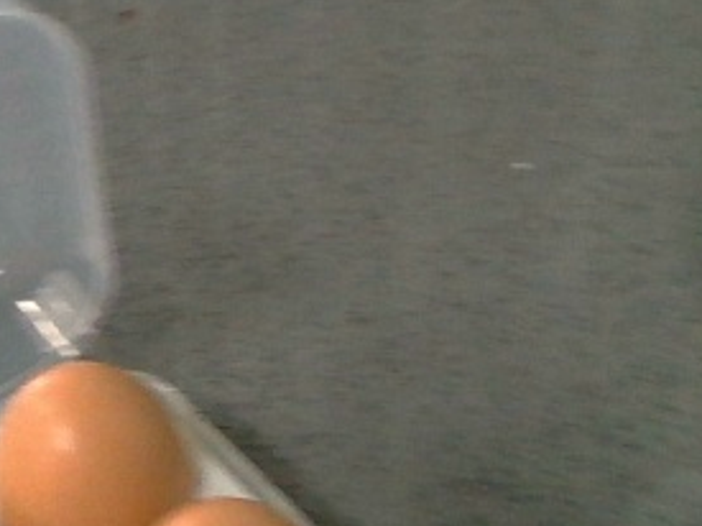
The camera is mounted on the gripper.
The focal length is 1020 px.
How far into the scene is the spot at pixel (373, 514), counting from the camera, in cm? 26.0 cm from the camera.
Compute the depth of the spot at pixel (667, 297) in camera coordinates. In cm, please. Somewhere near 32.2 cm.
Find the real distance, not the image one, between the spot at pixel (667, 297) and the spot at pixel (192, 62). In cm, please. About 21.6 cm, straight-line.
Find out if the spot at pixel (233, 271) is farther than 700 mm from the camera No.
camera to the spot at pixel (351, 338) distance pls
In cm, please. Close to 30.6 cm.
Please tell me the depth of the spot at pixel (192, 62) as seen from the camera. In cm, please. Approximately 42.7 cm.
